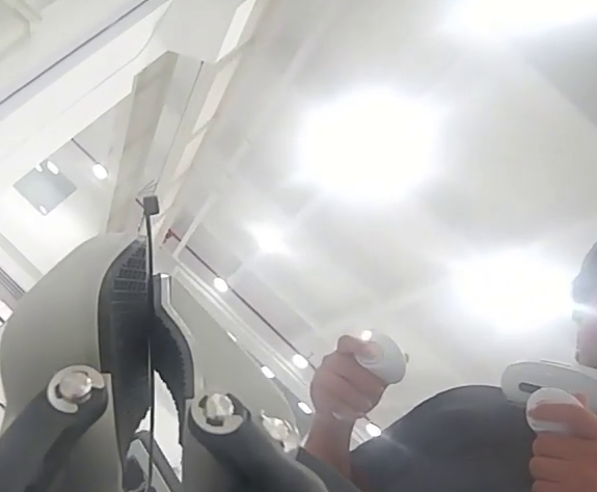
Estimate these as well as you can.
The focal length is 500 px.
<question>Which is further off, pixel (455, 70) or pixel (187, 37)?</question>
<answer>pixel (455, 70)</answer>
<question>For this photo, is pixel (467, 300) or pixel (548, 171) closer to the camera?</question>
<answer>pixel (548, 171)</answer>
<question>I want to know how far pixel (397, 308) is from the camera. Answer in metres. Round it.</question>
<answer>9.7 m</answer>
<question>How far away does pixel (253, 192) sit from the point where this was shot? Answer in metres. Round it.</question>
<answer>9.5 m</answer>
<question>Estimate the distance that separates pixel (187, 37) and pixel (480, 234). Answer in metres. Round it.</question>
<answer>5.2 m</answer>
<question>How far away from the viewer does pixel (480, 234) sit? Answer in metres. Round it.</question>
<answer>8.5 m</answer>
